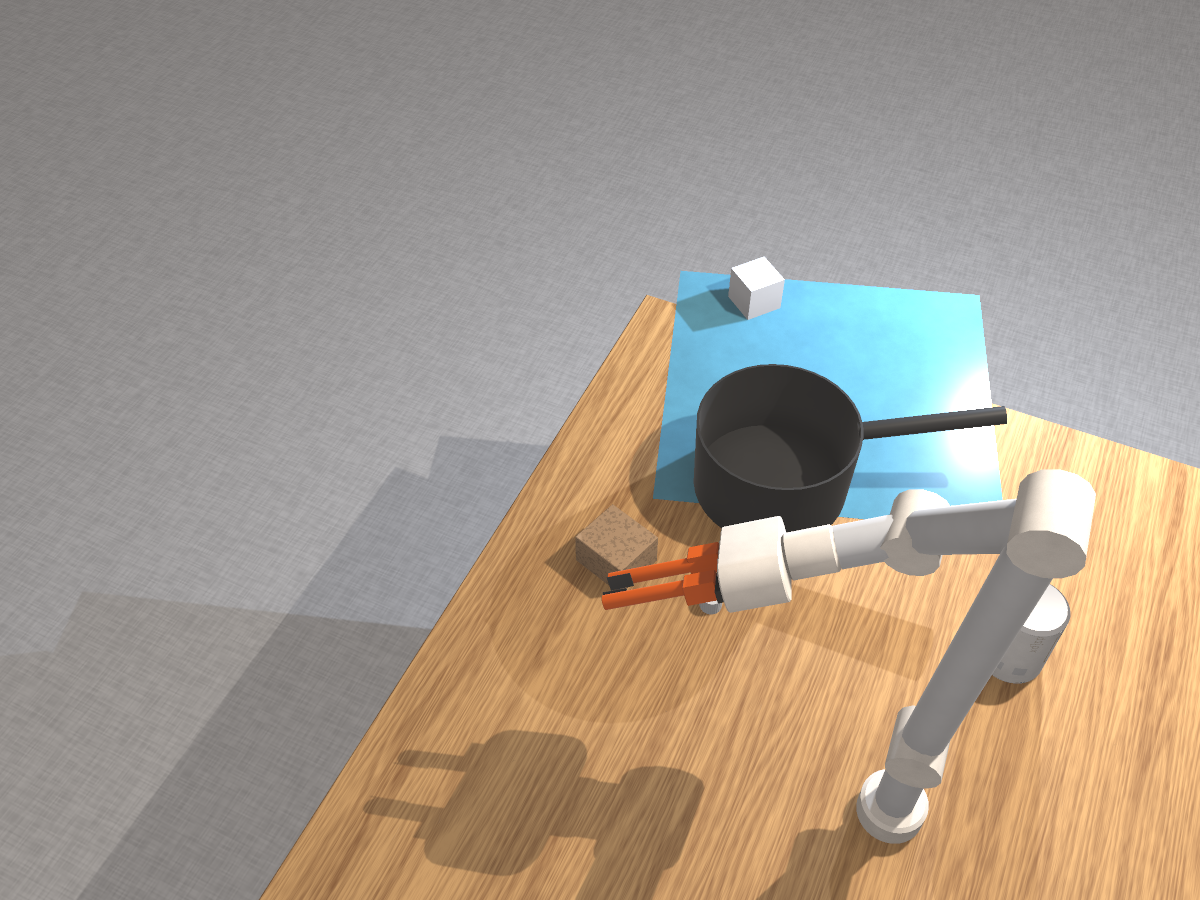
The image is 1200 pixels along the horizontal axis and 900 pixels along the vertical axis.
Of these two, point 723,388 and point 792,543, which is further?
point 723,388

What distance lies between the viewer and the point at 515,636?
4.526 feet

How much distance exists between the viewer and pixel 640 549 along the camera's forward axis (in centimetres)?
139.6

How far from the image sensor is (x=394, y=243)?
298.0cm

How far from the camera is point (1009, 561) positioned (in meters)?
0.86

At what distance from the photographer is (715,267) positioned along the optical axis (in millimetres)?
2919

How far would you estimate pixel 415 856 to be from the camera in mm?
1216

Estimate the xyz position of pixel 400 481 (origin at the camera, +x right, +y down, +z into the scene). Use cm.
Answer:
(-41.8, 6.6, 249.8)

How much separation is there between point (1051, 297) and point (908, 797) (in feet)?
6.50

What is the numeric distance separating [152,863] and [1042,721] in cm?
145.8

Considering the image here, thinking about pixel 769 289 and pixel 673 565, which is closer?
pixel 673 565

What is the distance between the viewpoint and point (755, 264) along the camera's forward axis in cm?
170.4

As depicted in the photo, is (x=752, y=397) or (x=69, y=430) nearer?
(x=752, y=397)

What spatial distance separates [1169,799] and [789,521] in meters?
0.50

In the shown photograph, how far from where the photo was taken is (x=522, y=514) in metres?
1.49

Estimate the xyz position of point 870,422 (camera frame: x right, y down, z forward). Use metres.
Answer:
(0.325, -0.033, 1.433)

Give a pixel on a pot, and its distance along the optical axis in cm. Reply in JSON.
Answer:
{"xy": [791, 445], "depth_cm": 155.6}

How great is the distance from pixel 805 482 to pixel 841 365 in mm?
221
